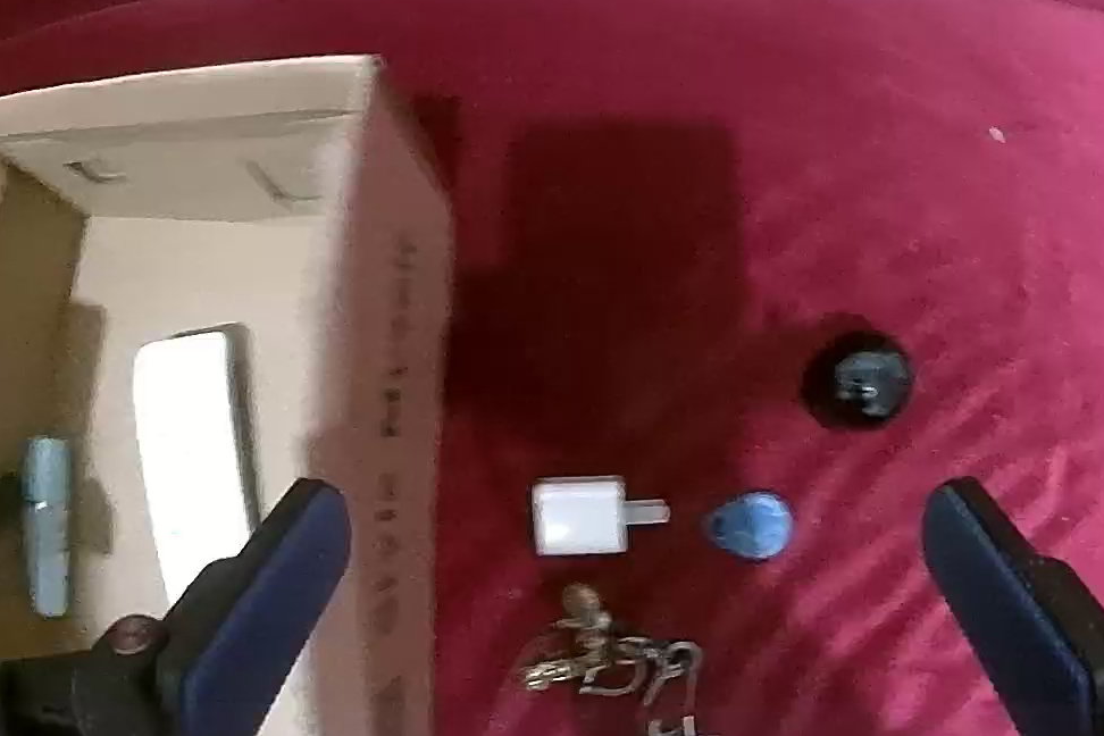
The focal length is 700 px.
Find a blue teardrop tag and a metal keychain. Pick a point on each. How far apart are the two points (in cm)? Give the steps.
Blue teardrop tag: at (747, 529), depth: about 24.7 cm
Metal keychain: at (609, 654), depth: about 23.3 cm
Gap across the image: about 6.9 cm
Depth gap = 24.7 - 23.3 = 1.4 cm
Straight-line distance = sqrt(gap across the image^2 + depth gap^2) = sqrt(6.9^2 + 1.4^2) = 7.0 cm
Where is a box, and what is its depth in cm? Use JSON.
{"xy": [393, 348], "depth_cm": 20.7}
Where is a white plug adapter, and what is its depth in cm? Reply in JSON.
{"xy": [580, 518], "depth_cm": 22.5}
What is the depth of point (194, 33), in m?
0.328
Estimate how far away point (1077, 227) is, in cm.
28.8
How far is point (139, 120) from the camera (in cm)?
18.7
